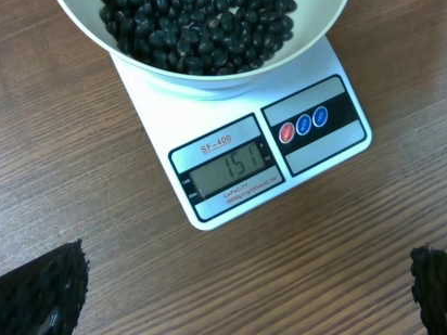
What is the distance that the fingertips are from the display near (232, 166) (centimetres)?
About 16.0 centimetres from the display near (232, 166).

